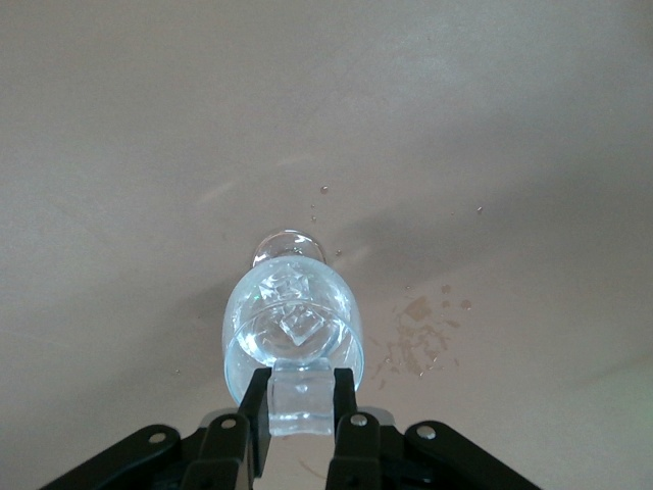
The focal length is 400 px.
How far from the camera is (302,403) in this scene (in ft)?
0.473

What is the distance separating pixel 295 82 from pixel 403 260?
189 mm

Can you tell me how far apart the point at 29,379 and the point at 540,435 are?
1.720 ft

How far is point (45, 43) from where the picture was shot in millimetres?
315

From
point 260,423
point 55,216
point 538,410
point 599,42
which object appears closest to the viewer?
point 260,423

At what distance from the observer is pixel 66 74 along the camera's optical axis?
12.60 inches

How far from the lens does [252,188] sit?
35.2 centimetres

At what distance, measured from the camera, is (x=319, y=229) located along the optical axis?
1.198 ft

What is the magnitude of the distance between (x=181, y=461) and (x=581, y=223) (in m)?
0.416

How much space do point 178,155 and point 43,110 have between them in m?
0.112

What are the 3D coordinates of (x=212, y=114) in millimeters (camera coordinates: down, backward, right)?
(-113, -338, -100)

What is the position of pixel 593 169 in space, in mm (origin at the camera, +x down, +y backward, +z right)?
(-75, -383, 259)

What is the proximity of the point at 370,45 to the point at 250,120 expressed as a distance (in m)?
0.123

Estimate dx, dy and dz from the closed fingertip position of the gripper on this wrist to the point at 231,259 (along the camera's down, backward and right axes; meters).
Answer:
(-0.048, -0.198, -0.079)

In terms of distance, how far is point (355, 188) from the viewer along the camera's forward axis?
36.2 cm

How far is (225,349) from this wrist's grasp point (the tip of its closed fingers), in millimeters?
76

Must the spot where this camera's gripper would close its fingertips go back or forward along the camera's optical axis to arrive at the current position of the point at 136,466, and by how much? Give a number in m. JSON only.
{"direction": "back", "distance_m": 0.066}

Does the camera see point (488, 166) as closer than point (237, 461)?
No

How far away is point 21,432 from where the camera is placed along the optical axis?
1.216 feet

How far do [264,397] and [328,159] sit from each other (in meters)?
0.253

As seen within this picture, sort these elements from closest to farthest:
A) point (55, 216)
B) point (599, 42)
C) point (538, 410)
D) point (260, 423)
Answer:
point (260, 423)
point (55, 216)
point (599, 42)
point (538, 410)

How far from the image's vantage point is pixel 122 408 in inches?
14.83

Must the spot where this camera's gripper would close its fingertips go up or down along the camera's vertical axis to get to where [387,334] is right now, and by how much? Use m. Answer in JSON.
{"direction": "down", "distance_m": 0.027}

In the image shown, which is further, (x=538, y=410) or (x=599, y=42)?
(x=538, y=410)

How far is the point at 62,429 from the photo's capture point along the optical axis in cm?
37.4

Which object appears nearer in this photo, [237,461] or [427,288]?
[237,461]

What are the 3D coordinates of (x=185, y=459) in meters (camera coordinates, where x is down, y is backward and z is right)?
(0.059, -0.108, -0.040)
